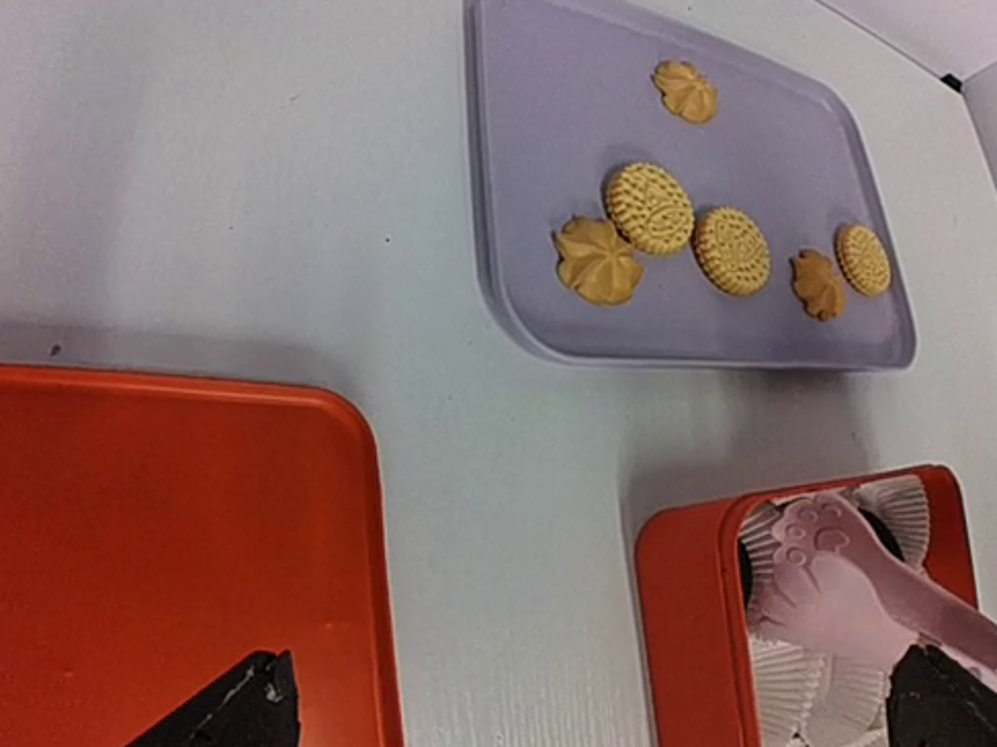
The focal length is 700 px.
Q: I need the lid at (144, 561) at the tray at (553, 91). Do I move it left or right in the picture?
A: right
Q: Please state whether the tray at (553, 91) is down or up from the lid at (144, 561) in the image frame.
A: up
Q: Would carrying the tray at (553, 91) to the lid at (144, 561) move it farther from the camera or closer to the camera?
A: closer
